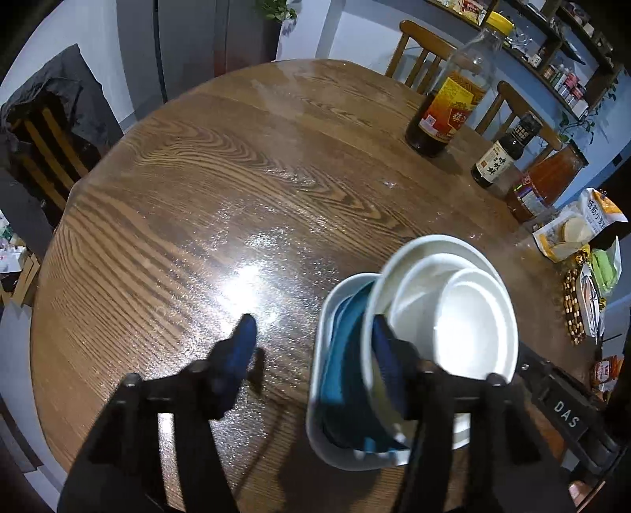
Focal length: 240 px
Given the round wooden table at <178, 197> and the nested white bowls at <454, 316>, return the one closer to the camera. The nested white bowls
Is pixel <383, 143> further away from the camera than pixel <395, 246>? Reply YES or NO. YES
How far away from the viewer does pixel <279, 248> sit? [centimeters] 19.7 centimetres
